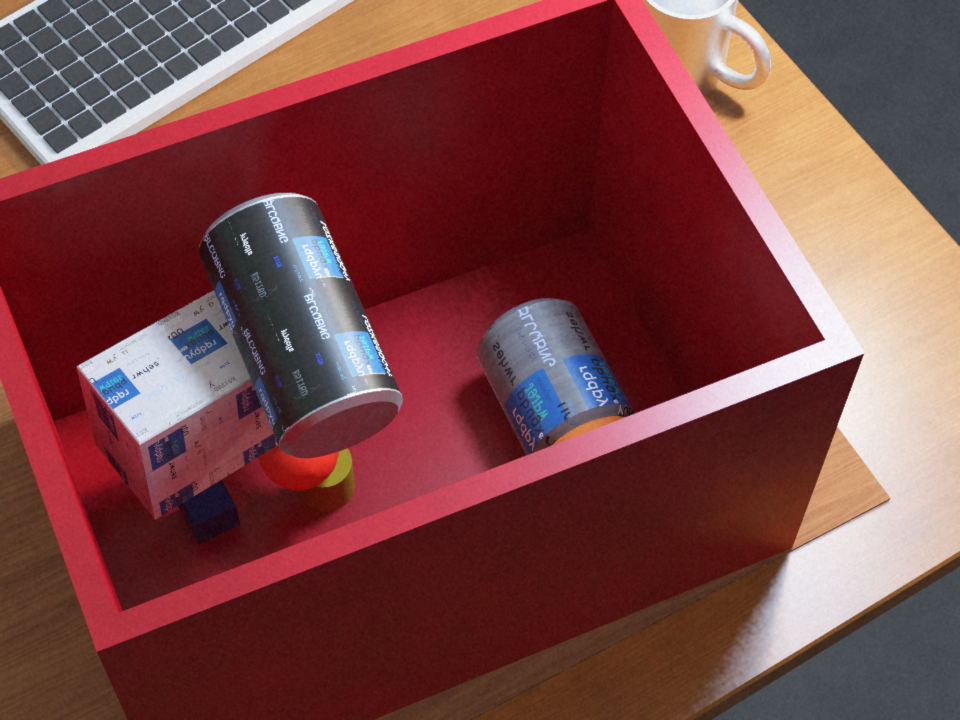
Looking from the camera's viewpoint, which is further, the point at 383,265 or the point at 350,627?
the point at 383,265

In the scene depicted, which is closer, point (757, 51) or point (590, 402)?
point (590, 402)

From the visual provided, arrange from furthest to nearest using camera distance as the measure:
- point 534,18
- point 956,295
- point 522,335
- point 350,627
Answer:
1. point 956,295
2. point 522,335
3. point 534,18
4. point 350,627

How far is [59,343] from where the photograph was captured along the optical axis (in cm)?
103.7

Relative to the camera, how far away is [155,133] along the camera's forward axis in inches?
36.97

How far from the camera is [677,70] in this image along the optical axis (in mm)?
964

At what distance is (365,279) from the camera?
1.11m

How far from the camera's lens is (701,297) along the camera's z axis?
102.3 centimetres

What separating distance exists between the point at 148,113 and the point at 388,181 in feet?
0.80

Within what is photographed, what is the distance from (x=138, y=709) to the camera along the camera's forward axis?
2.842ft

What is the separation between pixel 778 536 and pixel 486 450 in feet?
0.59

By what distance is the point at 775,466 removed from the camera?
95.0 centimetres

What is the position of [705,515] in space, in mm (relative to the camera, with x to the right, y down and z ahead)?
(118, 81, 966)

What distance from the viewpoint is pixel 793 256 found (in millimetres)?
905

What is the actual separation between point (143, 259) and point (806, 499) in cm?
38.5

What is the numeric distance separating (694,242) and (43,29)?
49.8cm

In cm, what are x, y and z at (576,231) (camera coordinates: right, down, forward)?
(6.1, -8.2, 117.2)
